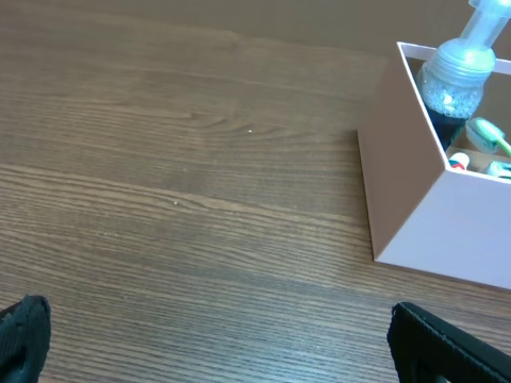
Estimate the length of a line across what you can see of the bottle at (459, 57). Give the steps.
Real size ≈ 4.2 cm
Opposite edges: (440, 45), (489, 76)
Size in the image = √((489 - 440)² + (76 - 45)²) = 58 px
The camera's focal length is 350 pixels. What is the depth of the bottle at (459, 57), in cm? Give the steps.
Distance from the camera = focal length × real size / size in the image = 350 × 4.2 / 58 = 25.3 cm
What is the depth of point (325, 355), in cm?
22.1
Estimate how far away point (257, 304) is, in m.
0.24
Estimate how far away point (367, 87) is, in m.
0.48
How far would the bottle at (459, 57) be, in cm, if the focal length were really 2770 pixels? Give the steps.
Distance from the camera = focal length × real size / size in the image = 2770 × 4.2 / 58 = 200.6 cm
